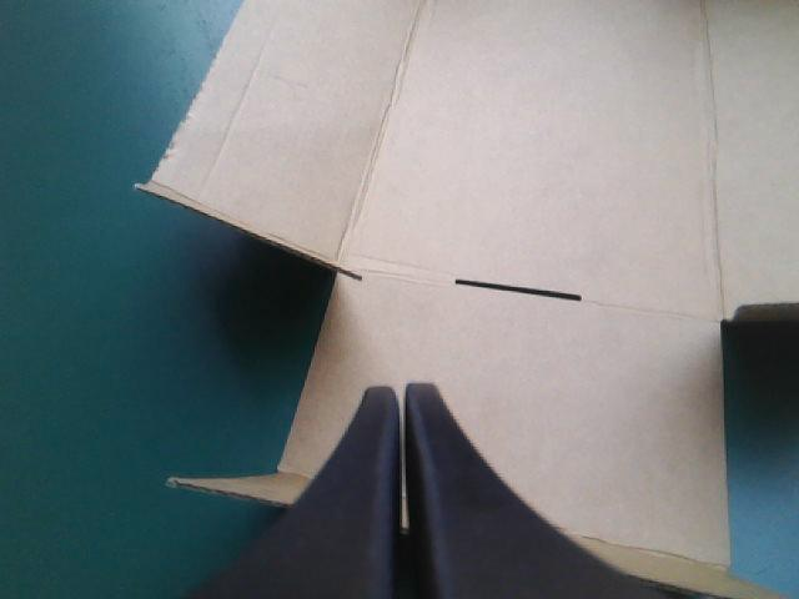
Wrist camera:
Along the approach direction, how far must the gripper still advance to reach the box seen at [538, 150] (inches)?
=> 9.0
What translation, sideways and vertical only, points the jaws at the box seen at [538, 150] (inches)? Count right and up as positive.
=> (3.0, 0.6)
